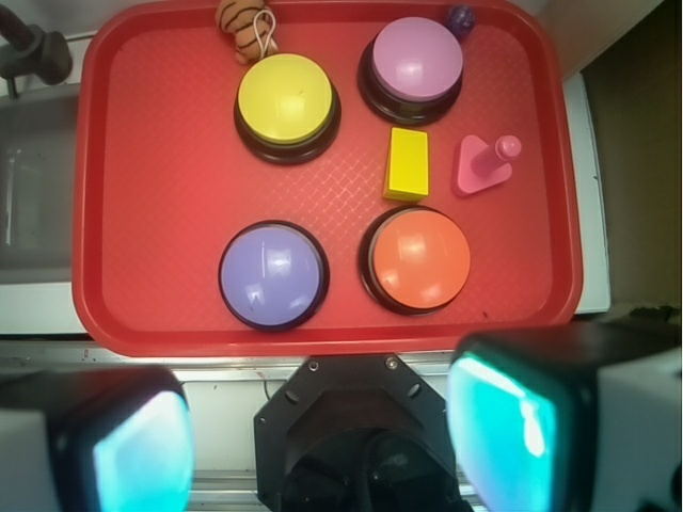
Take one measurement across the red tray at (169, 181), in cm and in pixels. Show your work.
Actual size ≈ 40.1 cm
Edges: (77, 178), (572, 178)
Size in the image = 572 - 77 = 495 px
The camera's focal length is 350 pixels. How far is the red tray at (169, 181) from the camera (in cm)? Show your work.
Distance = focal length × actual size / size in the image = 350 × 40.1 / 495 = 28.4 cm
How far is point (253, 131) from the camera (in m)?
0.267
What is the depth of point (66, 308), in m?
0.294
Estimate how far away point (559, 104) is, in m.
0.279
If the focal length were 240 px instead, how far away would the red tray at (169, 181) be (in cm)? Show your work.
Distance = focal length × actual size / size in the image = 240 × 40.1 / 495 = 19.4 cm
